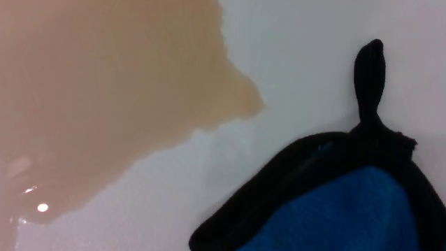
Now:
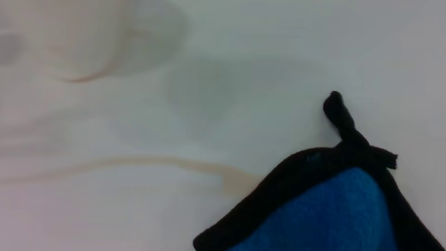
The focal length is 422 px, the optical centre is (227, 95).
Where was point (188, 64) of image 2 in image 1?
out of view
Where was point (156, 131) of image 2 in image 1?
out of view
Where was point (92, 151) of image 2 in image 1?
out of view
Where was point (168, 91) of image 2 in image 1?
out of view
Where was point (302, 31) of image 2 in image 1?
out of view
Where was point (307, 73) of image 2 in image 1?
out of view
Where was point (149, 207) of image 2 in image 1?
out of view
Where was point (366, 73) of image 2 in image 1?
out of view
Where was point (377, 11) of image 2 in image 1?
out of view
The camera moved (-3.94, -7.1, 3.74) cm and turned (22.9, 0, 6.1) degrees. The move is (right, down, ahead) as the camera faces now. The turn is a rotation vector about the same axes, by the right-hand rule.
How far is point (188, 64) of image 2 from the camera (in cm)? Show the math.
Same point in image 1: out of view, so can't triangulate
Depth ≈ 22.8 cm
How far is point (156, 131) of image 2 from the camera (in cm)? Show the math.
Same point in image 1: out of view, so can't triangulate
Depth ≈ 20.4 cm
